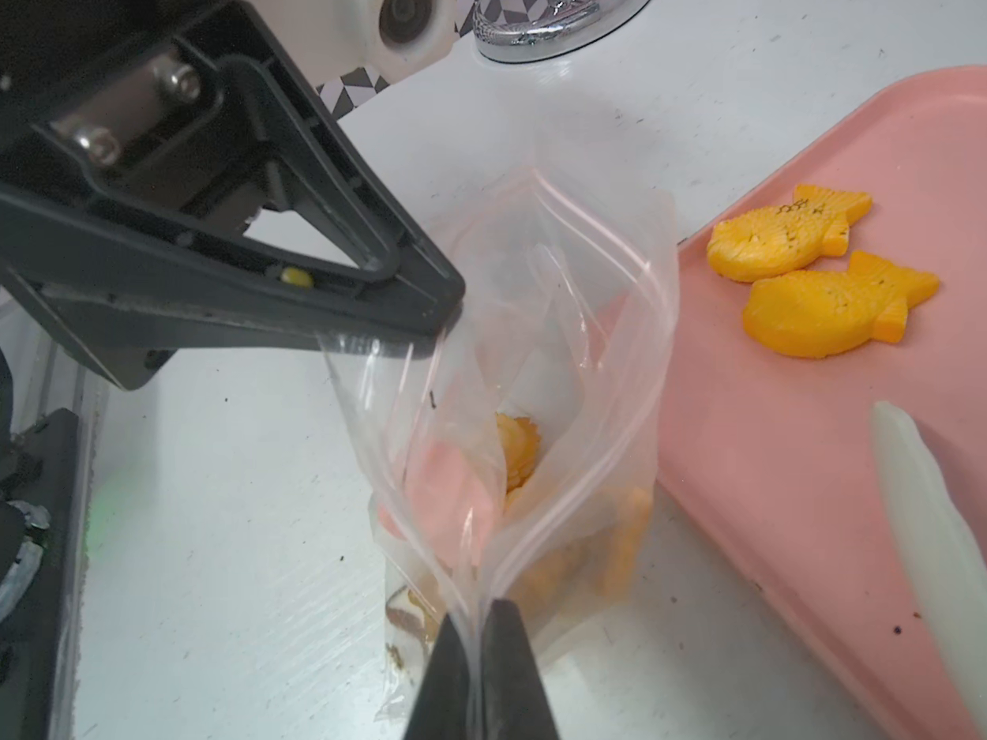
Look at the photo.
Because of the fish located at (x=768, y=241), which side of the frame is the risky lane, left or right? Right.
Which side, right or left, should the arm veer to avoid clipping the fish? Left.
